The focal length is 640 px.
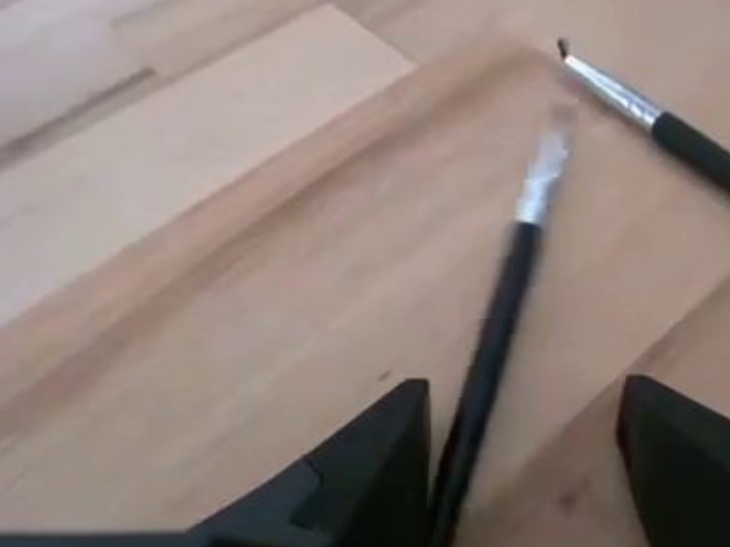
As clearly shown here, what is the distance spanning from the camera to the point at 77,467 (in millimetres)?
116

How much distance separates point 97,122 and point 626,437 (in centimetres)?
13.9

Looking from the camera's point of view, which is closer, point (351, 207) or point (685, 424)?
point (685, 424)

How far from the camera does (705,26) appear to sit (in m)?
0.148

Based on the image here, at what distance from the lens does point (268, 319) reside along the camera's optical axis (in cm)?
12.5

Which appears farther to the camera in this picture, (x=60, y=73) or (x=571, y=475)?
(x=60, y=73)

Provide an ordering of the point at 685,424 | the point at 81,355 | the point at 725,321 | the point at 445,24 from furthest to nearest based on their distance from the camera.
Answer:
the point at 445,24 > the point at 81,355 > the point at 725,321 > the point at 685,424

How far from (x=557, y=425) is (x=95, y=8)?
169 mm

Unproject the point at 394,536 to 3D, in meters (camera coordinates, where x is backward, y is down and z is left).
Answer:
(-0.077, 0.032, -0.004)

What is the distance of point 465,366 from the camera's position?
0.112 meters

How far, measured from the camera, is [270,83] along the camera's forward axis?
16.3 centimetres

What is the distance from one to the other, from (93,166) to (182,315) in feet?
0.163

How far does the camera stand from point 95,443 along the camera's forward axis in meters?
0.118

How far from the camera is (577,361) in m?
0.108

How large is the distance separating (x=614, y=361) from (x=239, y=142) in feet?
0.317

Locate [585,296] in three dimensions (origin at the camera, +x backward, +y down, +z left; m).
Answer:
(-0.114, 0.004, -0.041)

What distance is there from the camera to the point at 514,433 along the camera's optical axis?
4.07 inches

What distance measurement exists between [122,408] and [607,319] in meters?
0.089

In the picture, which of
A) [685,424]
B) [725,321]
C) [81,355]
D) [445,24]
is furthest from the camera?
[445,24]

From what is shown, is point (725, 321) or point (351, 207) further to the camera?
point (351, 207)

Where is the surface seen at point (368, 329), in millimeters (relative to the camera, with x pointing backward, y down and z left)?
(-120, 10, -1)

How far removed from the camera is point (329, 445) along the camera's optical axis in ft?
0.263
